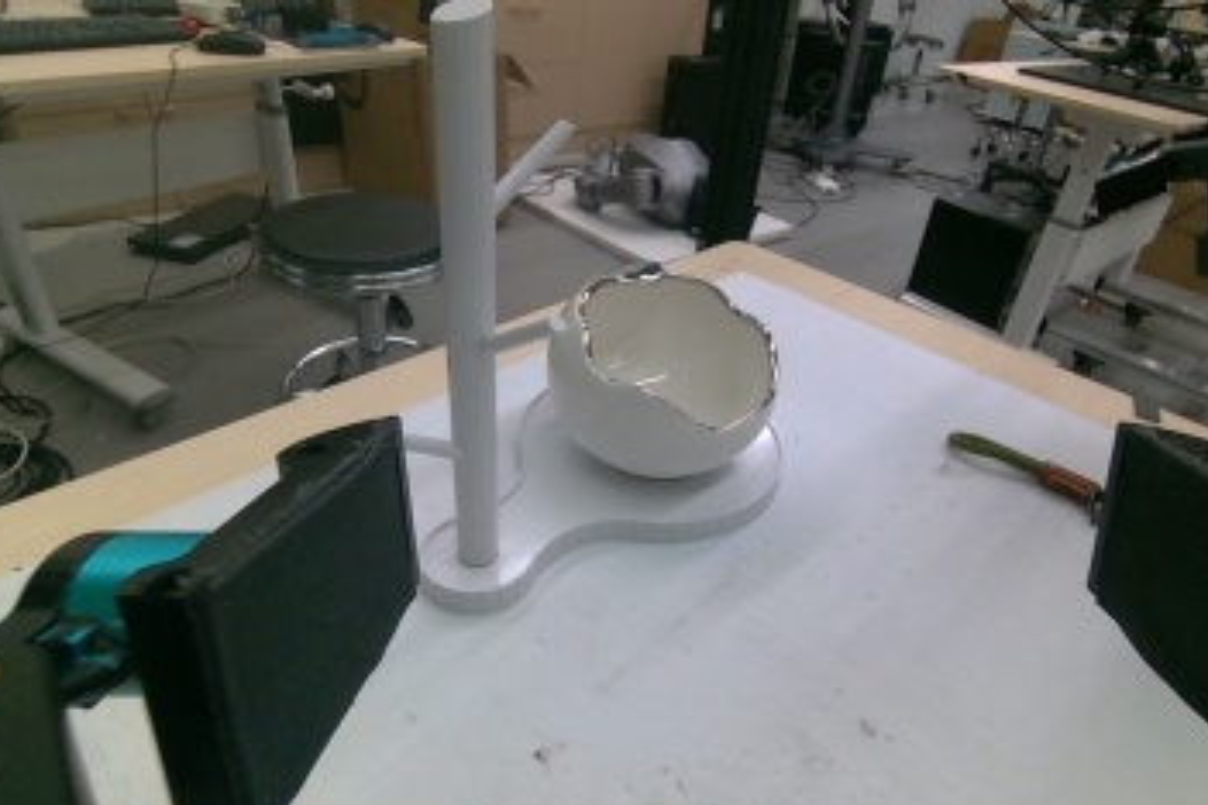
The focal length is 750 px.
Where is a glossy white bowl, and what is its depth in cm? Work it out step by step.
Location: (659, 356)
Edges: (548, 376), (776, 376)
Size in the image = 776 - 548 = 228 px
Real size: about 13.5 cm
Depth = focal length * real size / size in the image = 750 * 13.5 / 228 = 44.4 cm
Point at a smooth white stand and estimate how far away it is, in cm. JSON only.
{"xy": [583, 507], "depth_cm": 42.1}
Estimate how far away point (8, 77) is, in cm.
110.2
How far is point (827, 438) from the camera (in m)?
0.532
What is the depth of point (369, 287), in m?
1.138
